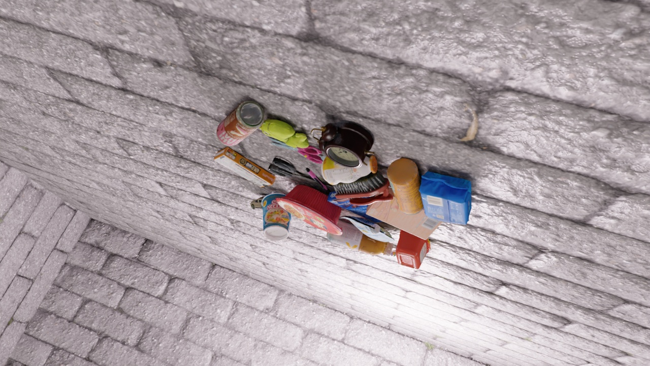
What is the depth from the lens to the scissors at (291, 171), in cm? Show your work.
Opposite edges: (270, 163), (332, 188)
Real size across the view ≈ 16.4 cm
Size in the image = sqrt((332 - 270)^2 + (188 - 163)^2) = 67 px
Focal length ≈ 470 px
Depth = focal length * real size / size in the image = 470 * 16.4 / 67 = 115.0 cm
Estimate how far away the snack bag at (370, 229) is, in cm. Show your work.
Opposite edges: (346, 216), (391, 242)
Real size across the view ≈ 13.4 cm
Size in the image = sqrt((391 - 346)^2 + (242 - 216)^2) = 52 px
Depth = focal length * real size / size in the image = 470 * 13.4 / 52 = 121.1 cm
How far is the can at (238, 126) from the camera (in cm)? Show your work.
Opposite edges: (221, 141), (260, 105)
Real size across the view ≈ 11.0 cm
Size in the image = sqrt((260 - 221)^2 + (141 - 105)^2) = 53 px
Depth = focal length * real size / size in the image = 470 * 11.0 / 53 = 97.5 cm
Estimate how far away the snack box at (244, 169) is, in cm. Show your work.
Opposite edges: (217, 151), (272, 184)
Real size across the view ≈ 16.6 cm
Size in the image = sqrt((272 - 217)^2 + (184 - 151)^2) = 64 px
Depth = focal length * real size / size in the image = 470 * 16.6 / 64 = 121.9 cm
